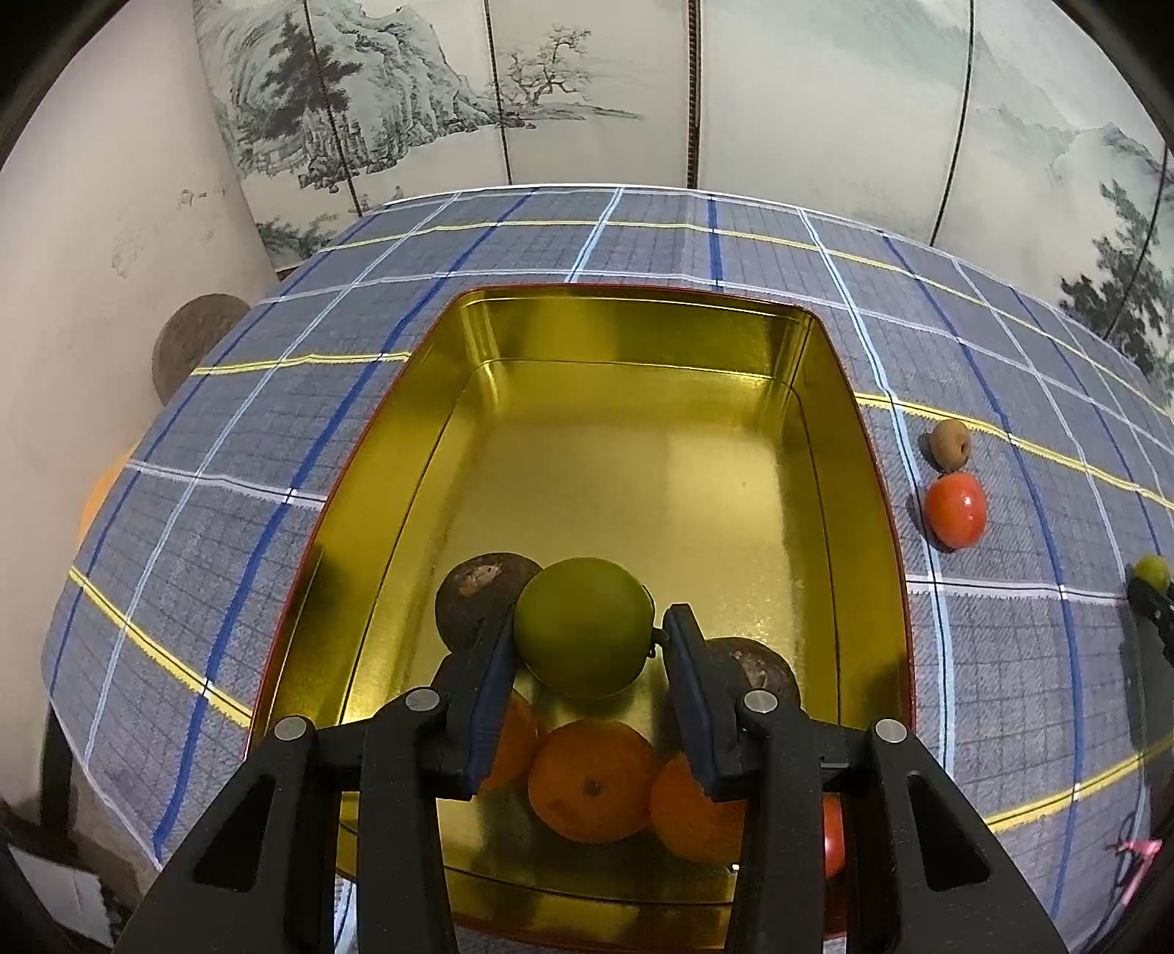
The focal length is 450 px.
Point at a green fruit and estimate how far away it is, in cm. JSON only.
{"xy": [585, 614], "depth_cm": 10.1}
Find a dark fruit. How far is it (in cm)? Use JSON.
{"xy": [483, 588], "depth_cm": 13.6}
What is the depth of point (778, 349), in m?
0.202
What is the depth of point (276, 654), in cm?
10.2
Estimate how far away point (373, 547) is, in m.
0.156
